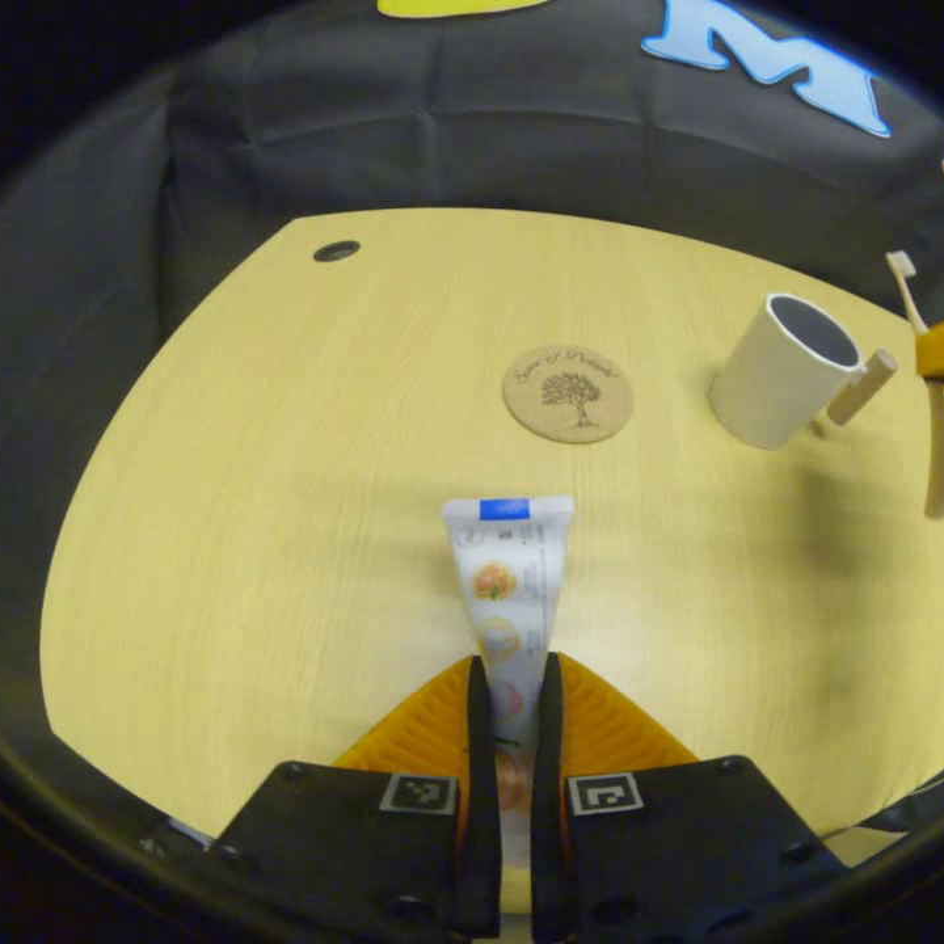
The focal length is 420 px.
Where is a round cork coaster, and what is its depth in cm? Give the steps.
Location: (564, 382)
Edge pixels: (504, 393), (631, 393)
Size in the image = 631 − 504 = 127 px
Actual size ≈ 9.4 cm
Distance from the camera = focal length × actual size / size in the image = 420 × 9.4 / 127 = 31.1 cm
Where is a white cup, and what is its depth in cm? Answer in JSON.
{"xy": [792, 365], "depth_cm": 21.8}
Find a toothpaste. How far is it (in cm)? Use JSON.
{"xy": [506, 532], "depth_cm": 11.3}
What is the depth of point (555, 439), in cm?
27.5
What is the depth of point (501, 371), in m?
0.30
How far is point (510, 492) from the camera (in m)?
0.26
